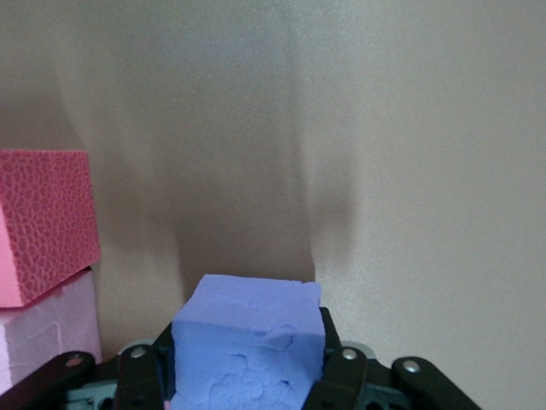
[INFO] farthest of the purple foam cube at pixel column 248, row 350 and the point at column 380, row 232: The point at column 380, row 232
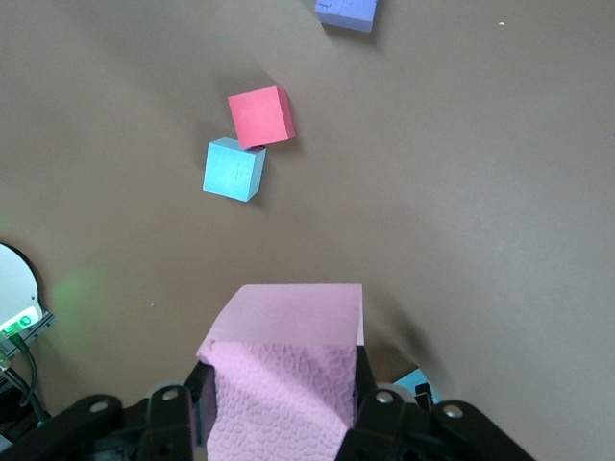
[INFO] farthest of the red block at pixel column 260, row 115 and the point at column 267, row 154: The point at column 267, row 154
